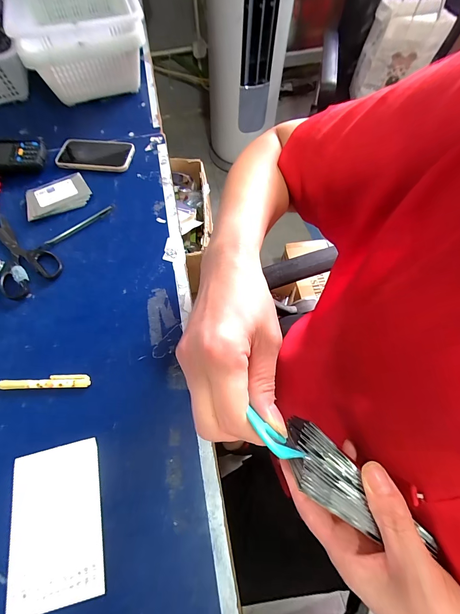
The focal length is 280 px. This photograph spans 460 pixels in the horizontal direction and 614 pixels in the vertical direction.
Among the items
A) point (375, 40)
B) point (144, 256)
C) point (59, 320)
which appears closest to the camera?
point (59, 320)

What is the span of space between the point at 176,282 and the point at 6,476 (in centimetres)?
32.4

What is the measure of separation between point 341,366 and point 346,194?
16.0 centimetres

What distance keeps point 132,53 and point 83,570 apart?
35.15 inches

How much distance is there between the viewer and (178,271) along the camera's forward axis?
0.449 meters

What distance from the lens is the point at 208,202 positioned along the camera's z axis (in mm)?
738

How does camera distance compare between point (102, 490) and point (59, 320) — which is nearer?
point (102, 490)

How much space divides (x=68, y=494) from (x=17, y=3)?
103.2 cm

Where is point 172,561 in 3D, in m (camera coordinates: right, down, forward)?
(-0.062, 0.269, 0.306)

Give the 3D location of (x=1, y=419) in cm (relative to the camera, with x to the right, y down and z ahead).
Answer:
(-29.9, 14.6, 35.4)

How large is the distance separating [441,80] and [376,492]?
0.912 ft

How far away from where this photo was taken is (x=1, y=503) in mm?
322

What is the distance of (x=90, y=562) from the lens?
0.983 ft

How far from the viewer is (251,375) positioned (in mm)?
185

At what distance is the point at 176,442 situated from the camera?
0.346 m

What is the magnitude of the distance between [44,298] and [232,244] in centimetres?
36.6

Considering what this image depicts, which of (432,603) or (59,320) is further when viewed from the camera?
(59,320)

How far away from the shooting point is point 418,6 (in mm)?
943

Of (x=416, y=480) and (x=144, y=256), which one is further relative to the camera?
(x=144, y=256)

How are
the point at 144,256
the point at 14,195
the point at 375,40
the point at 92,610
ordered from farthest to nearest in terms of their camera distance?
the point at 375,40 > the point at 14,195 > the point at 144,256 > the point at 92,610

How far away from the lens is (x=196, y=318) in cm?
18.9

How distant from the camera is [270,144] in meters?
0.304

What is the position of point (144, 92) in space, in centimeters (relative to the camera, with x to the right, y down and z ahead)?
(-21.9, -54.8, 68.2)
